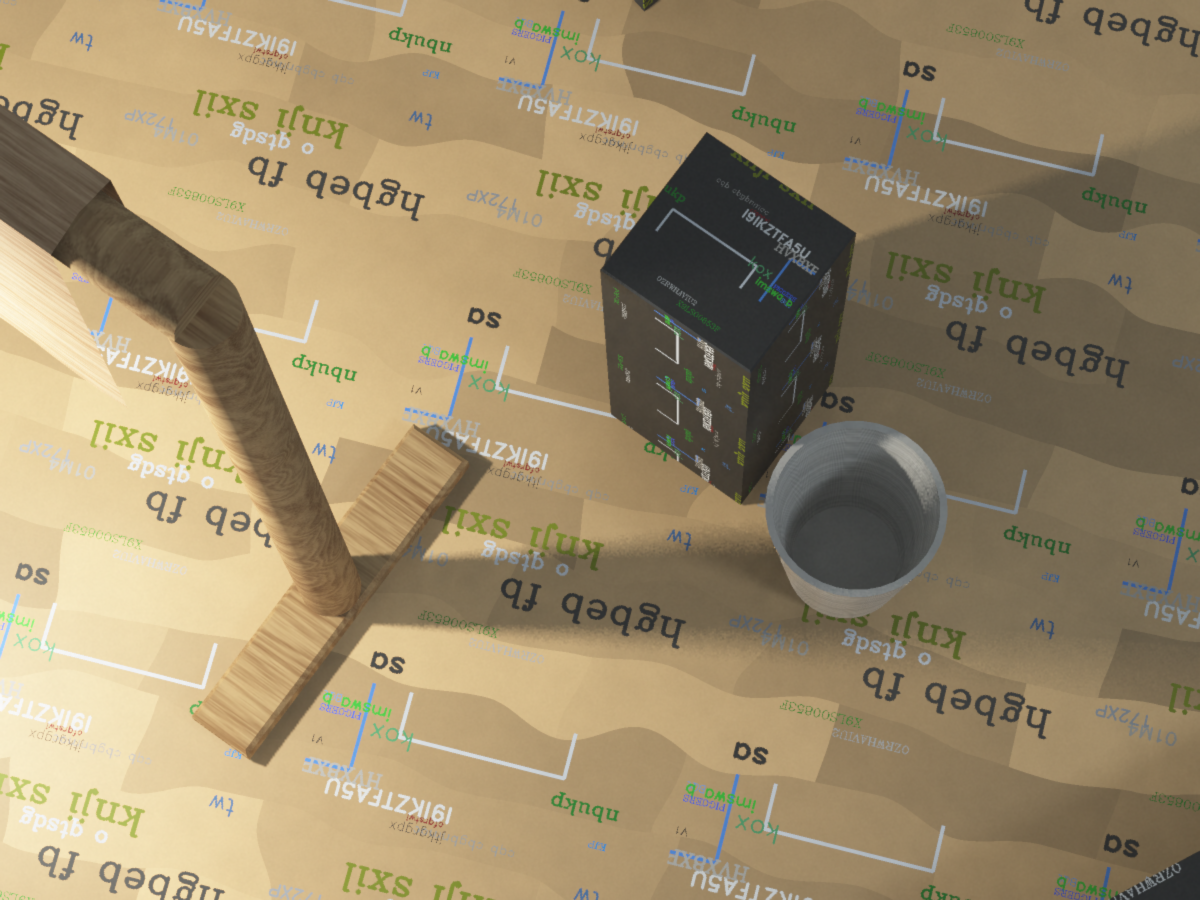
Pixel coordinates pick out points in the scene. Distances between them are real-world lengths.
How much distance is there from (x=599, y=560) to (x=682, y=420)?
90 mm

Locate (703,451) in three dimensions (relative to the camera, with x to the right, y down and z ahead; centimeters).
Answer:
(4.4, 0.1, 134.4)

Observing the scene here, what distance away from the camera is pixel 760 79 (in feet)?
4.716

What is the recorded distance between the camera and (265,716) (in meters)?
1.352

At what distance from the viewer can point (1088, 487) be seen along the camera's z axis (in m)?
1.382

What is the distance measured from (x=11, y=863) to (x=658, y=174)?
1.367 feet

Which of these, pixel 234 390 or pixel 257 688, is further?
pixel 257 688

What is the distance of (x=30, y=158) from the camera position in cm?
99.2

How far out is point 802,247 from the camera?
1205mm

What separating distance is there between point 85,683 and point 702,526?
0.277 meters

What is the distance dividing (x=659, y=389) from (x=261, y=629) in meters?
0.208

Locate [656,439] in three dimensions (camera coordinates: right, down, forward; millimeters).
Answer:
(25, -5, 1380)

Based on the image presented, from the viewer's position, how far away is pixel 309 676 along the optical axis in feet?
4.468

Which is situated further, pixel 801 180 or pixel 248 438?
pixel 801 180

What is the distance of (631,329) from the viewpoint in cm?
125.0

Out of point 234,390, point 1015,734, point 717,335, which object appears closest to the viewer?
point 234,390

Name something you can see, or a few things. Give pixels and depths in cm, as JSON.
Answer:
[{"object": "box", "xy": [724, 316], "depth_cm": 119.8}]

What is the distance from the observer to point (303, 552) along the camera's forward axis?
1251 mm
